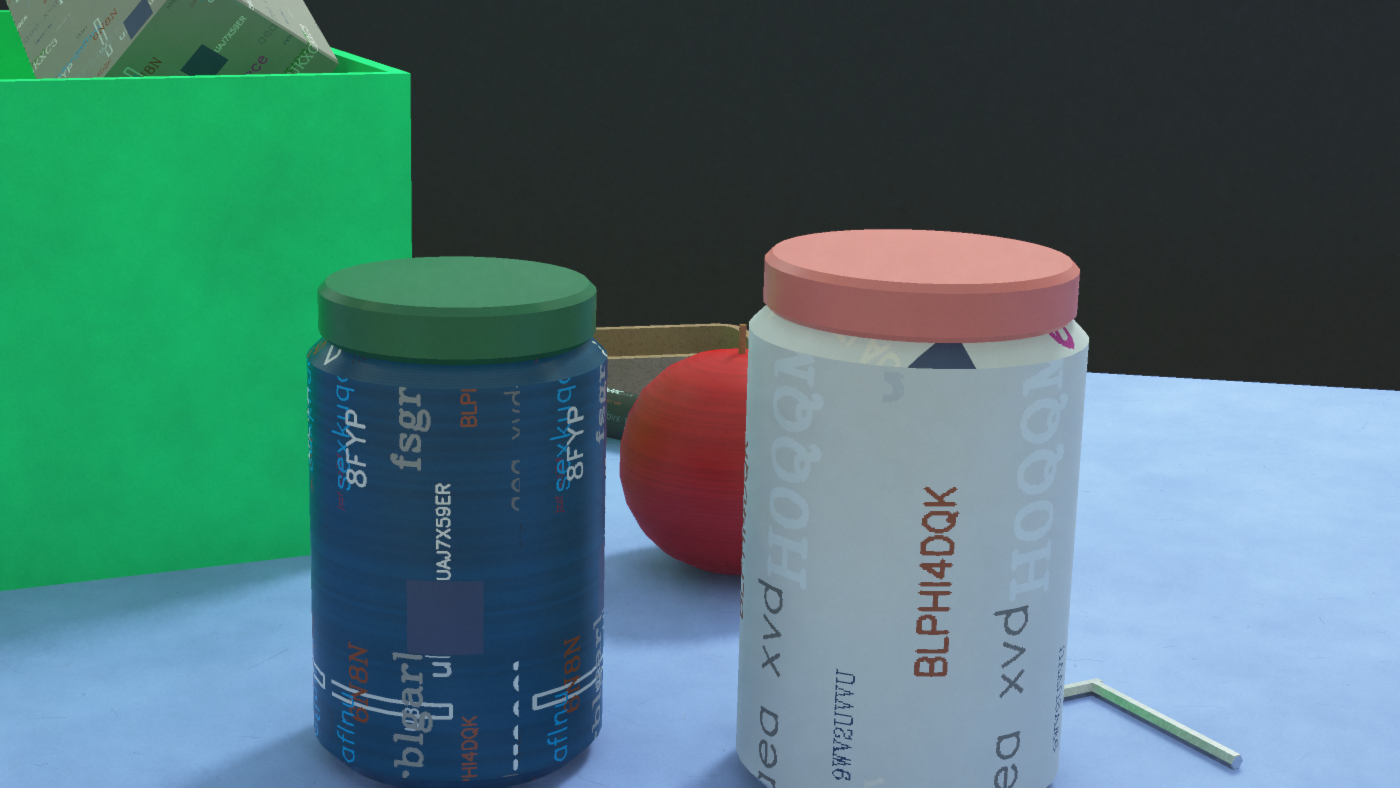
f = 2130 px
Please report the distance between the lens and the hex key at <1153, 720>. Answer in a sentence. The hex key at <1153, 720> sits about 626 mm away.
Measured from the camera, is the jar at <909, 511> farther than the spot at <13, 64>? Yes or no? no
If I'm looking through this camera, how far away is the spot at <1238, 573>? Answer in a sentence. It's about 767 mm away.
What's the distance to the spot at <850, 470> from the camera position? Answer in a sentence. It's about 531 mm away.
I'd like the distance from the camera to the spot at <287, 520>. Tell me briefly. Looks like 754 mm.
